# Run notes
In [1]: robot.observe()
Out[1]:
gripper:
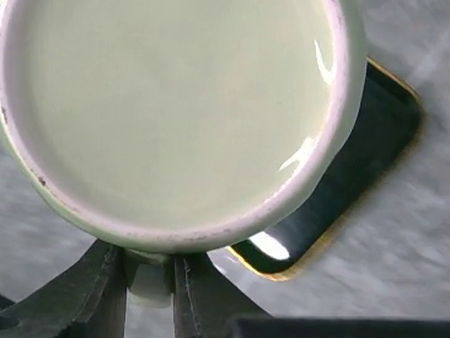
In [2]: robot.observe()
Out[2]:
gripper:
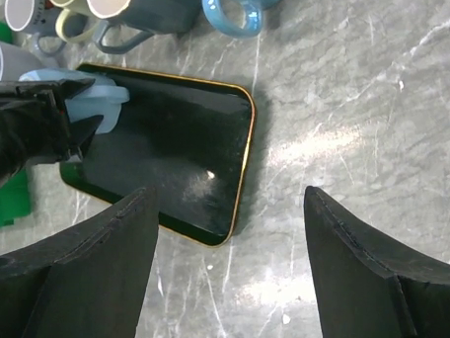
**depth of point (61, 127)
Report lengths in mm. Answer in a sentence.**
The depth at point (61, 127) is 411 mm.

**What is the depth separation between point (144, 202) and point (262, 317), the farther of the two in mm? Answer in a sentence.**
Measured from the camera, point (262, 317) sits behind point (144, 202) by 303 mm.

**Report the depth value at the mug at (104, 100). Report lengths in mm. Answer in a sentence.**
Relative to the camera, the mug at (104, 100) sits at a depth of 492 mm.

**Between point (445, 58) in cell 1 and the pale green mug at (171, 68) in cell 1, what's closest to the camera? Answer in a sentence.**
In the comparison between point (445, 58) in cell 1 and the pale green mug at (171, 68) in cell 1, the closer to the camera is the pale green mug at (171, 68) in cell 1.

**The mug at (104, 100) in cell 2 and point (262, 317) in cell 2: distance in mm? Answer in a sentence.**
The direct distance between the mug at (104, 100) in cell 2 and point (262, 317) in cell 2 works out to 321 mm.

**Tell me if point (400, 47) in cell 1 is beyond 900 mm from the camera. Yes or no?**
No.

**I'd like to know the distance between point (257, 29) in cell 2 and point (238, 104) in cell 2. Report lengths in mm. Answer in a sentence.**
The distance from point (257, 29) in cell 2 to point (238, 104) in cell 2 is 86 mm.

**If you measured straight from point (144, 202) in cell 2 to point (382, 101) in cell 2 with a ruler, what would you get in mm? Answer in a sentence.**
The direct distance between point (144, 202) in cell 2 and point (382, 101) in cell 2 works out to 292 mm.

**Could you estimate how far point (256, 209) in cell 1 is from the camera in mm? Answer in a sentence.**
From the lens, point (256, 209) in cell 1 is about 108 mm away.

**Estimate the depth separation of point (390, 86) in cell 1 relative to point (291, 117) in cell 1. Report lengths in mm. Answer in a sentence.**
Point (390, 86) in cell 1 sits deeper in the scene than point (291, 117) in cell 1, by 264 mm.

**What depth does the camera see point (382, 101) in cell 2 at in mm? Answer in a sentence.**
The z-distance from the camera to point (382, 101) in cell 2 is 352 mm.

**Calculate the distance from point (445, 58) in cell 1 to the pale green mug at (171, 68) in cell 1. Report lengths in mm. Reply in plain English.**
Straight-line distance, point (445, 58) in cell 1 to the pale green mug at (171, 68) in cell 1: 319 mm.

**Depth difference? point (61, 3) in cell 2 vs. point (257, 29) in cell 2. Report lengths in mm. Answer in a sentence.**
The offset in depth of point (61, 3) in cell 2 relative to point (257, 29) in cell 2 is 93 mm.

